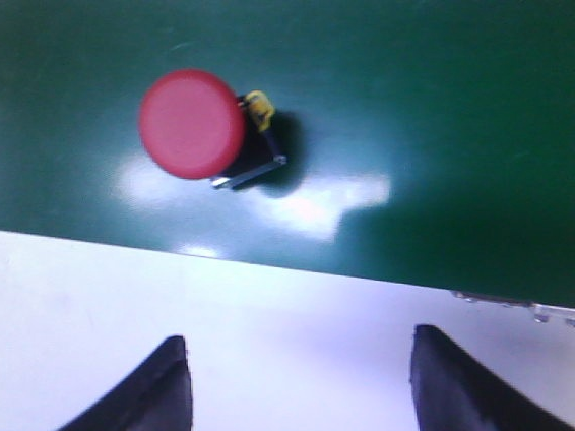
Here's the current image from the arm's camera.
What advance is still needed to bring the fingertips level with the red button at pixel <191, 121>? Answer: 2.9 in in the pointing direction.
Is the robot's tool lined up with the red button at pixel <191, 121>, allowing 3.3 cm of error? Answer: No
